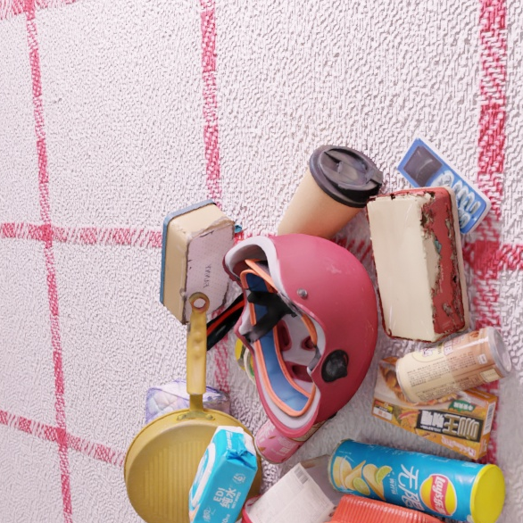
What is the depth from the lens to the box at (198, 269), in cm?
113.0
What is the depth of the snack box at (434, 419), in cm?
97.1
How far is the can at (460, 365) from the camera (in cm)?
90.8
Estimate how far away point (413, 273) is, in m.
0.88
